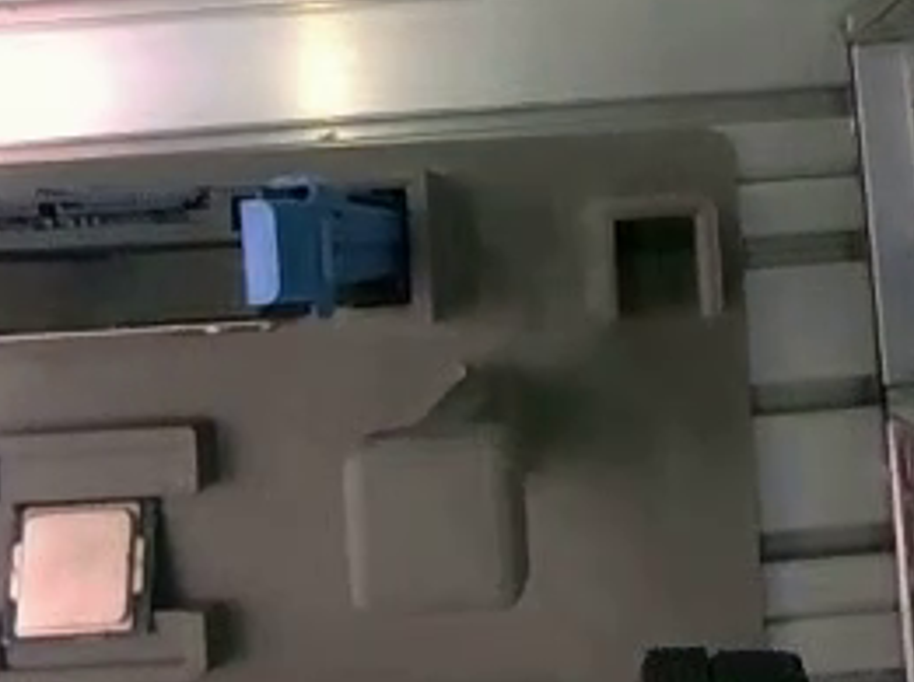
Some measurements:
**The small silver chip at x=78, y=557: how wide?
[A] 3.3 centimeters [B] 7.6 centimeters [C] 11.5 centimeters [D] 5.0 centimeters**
[A]

